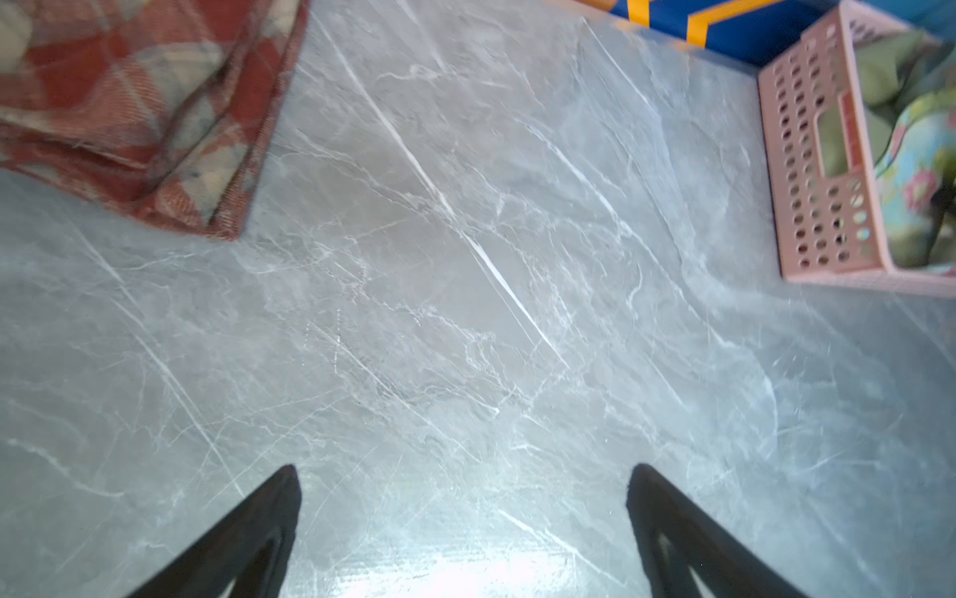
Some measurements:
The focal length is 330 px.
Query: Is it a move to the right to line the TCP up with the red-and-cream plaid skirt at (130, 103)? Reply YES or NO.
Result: NO.
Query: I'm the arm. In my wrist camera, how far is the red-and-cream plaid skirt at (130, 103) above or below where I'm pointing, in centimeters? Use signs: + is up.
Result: 9.2
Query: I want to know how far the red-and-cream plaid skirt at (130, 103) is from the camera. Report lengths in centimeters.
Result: 16.7
